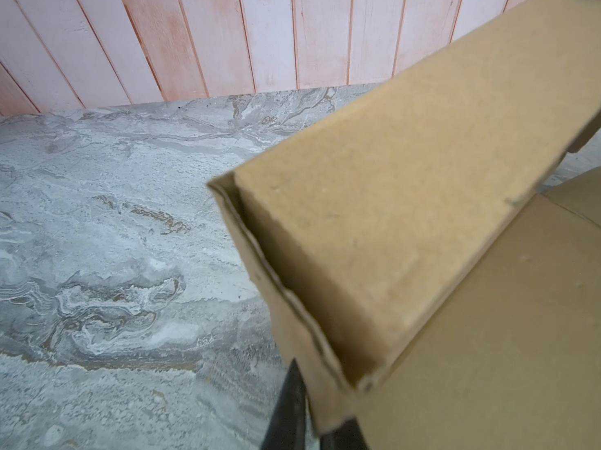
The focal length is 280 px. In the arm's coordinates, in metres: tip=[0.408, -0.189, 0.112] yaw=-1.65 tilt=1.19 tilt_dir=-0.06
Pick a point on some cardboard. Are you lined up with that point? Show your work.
Cardboard: pixel (365, 214)
Where the gripper would land if it went straight down: (316, 419)
Offset right in the picture ≈ 0.014 m
Offset up in the picture ≈ 0.014 m
Picture right, in the arm's axes = (cos(yaw), sin(yaw)) = (cos(-1.65), sin(-1.65)) = (-0.079, -0.997)
Picture up, in the arm's axes = (-sin(yaw), cos(yaw)) = (0.997, -0.079)
Move = offset right × picture right + offset up × picture up = 0.014 × (-0.079, -0.997) + 0.014 × (0.997, -0.079) = (0.013, -0.015) m
Goal = tip + move = (0.408, -0.189) + (0.013, -0.015) = (0.421, -0.204) m
Distance to move = √(0.013² + (-0.015)²) = 0.01985 m
Lined up (within 0.02 m)? 0.01985 < 0.02, so yes
